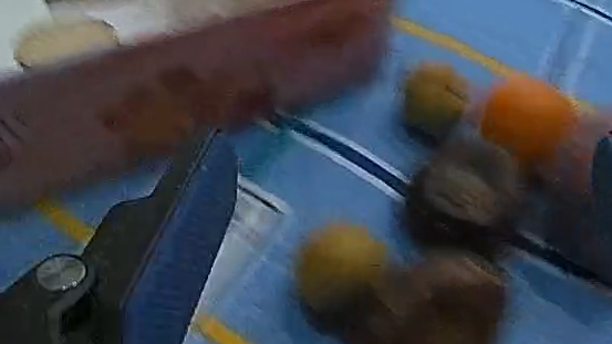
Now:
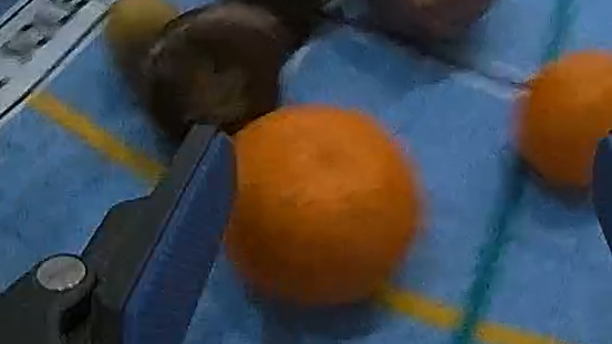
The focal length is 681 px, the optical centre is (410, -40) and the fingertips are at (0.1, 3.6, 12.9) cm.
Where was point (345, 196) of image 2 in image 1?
out of view
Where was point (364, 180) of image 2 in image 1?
out of view
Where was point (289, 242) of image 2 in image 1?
out of view
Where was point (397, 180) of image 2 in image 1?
out of view
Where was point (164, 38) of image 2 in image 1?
[399, 294]
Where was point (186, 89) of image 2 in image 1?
out of view
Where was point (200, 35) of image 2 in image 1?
[441, 296]
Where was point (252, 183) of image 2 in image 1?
out of view
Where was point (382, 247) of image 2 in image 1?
out of view
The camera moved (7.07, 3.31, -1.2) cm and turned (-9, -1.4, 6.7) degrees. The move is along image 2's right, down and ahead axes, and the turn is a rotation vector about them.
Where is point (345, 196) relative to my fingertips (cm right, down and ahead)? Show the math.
Match in image 1: out of view, so can't triangulate
Depth ≈ 13.1 cm
Right of the camera ≈ -1.3 cm
Down from the camera ≈ 4.8 cm
From the fingertips = (right, down, depth) - fingertips = (-1.3, 4.8, 13.1) - (0.1, 3.6, 12.9) = (-1.4, 1.2, 0.2) cm
Between the fingers? maybe
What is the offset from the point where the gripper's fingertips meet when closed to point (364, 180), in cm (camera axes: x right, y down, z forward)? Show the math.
Match in image 1: out of view, so can't triangulate
Depth ≈ 13.5 cm
Right of the camera ≈ -1.0 cm
Down from the camera ≈ 4.5 cm
From the fingertips = (right, down, depth) - fingertips = (-1.0, 4.5, 13.5) - (0.1, 3.6, 12.9) = (-1.1, 0.9, 0.6) cm
Between the fingers? maybe
